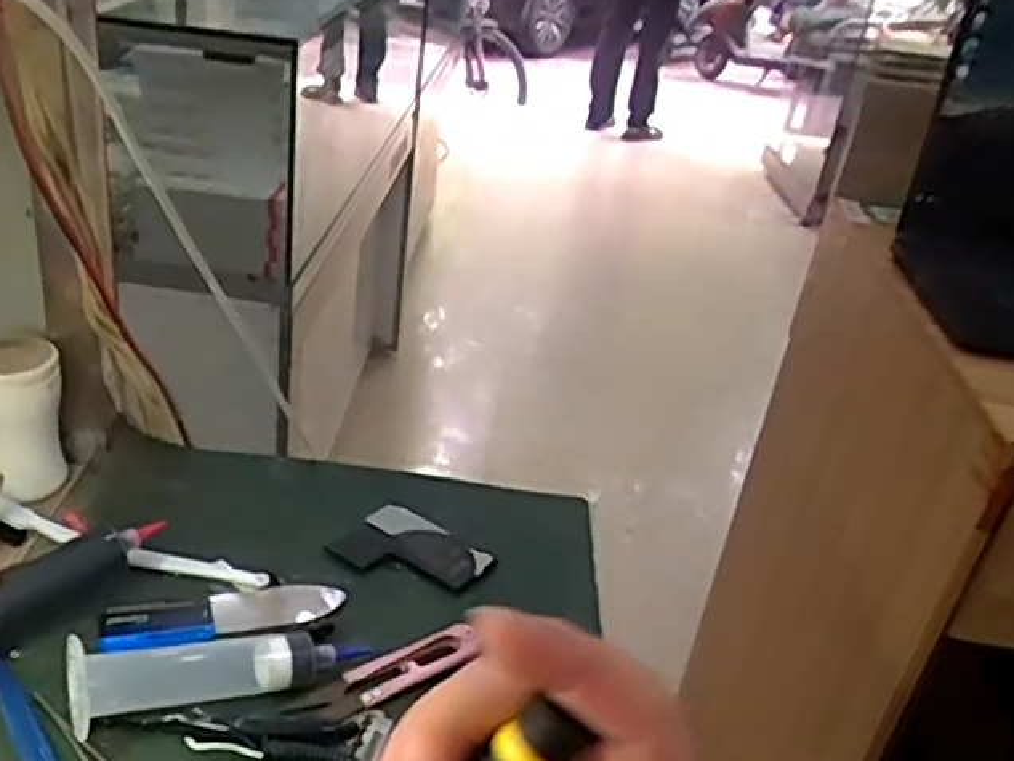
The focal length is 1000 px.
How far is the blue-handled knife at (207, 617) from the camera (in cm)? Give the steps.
Edges: (99, 631), (345, 600)
Actual span parallel to the image plane ~ 12.5 cm
Span in the image = sqrt((345 - 99)**2 + (631 - 600)**2) = 248 px
Distance from the camera = focal length * actual span / span in the image = 1000 * 12.5 / 248 = 50.4 cm
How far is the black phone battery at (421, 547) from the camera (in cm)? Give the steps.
Edges: (326, 547), (495, 560)
Actual span parallel to the image plane ~ 9.4 cm
Span in the image = sqrt((495 - 326)**2 + (560 - 547)**2) = 169 px
Distance from the camera = focal length * actual span / span in the image = 1000 * 9.4 / 169 = 55.6 cm
